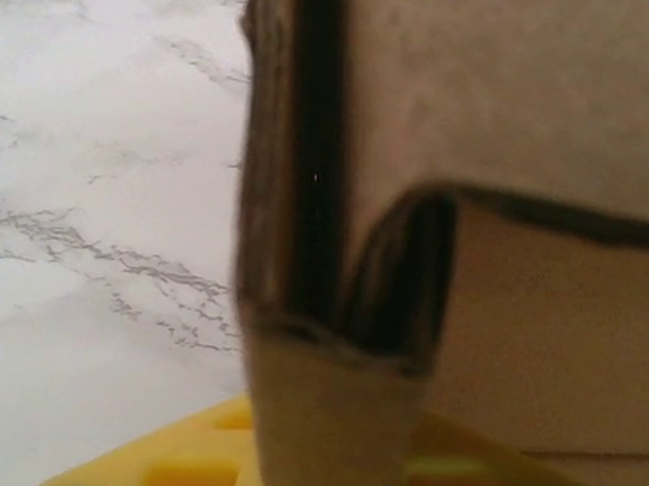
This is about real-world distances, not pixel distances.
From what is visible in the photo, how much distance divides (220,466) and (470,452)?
0.090 ft

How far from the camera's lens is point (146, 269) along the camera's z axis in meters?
0.215

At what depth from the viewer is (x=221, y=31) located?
29.1 centimetres

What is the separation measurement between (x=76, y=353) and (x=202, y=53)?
142 mm

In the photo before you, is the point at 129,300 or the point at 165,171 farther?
the point at 165,171

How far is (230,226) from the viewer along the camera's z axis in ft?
0.744

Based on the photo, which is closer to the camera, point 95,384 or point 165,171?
point 95,384

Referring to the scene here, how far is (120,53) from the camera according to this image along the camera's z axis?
0.280 metres

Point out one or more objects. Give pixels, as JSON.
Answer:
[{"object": "box", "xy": [593, 17]}]

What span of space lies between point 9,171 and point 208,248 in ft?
0.272

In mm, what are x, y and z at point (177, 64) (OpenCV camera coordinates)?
(-62, -75, 277)

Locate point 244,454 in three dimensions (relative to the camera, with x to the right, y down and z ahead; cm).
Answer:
(-0.9, 2.3, 7.3)

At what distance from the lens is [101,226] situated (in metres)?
0.226

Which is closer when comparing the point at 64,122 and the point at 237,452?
the point at 237,452

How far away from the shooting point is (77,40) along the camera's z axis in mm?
286

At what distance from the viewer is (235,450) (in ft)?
0.244

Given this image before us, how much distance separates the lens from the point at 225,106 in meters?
0.262

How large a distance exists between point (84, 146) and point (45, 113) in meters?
0.026
